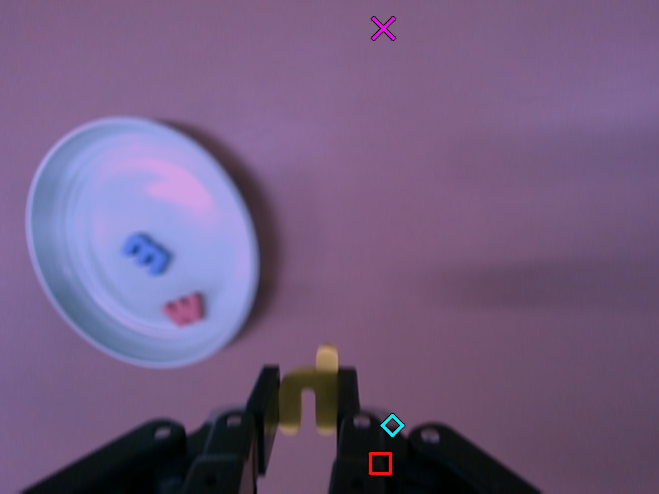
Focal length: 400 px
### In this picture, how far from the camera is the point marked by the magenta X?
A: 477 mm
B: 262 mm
B: 262 mm

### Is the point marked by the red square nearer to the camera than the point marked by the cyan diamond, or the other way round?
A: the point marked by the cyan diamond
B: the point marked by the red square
B: the point marked by the red square

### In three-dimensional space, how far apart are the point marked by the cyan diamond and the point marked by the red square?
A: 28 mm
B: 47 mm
B: 47 mm

